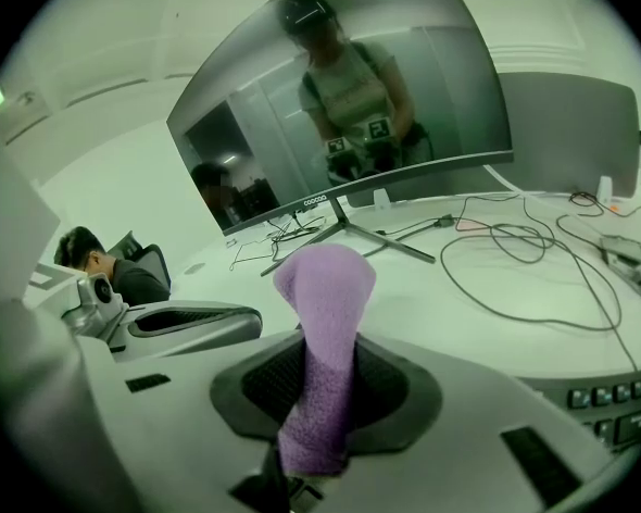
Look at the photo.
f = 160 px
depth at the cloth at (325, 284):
99 mm
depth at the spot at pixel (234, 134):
240 mm
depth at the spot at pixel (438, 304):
139 mm
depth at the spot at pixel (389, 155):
191 mm
